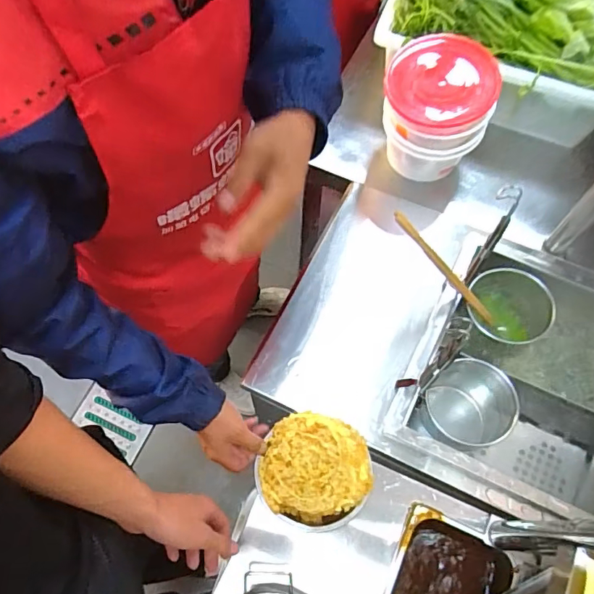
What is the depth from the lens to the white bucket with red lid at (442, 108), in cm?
79.3
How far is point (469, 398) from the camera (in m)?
0.714
